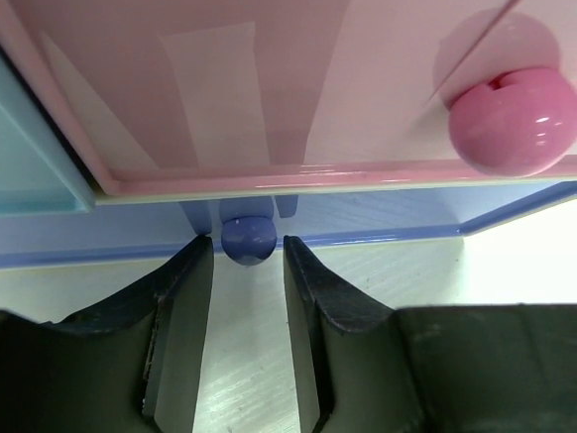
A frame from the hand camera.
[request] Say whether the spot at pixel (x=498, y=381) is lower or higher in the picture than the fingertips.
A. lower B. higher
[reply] A
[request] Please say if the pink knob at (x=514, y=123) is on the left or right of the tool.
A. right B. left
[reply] A
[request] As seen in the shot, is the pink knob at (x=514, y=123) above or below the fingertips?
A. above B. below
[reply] A
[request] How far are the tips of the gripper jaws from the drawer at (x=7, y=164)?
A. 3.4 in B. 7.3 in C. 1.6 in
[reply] A
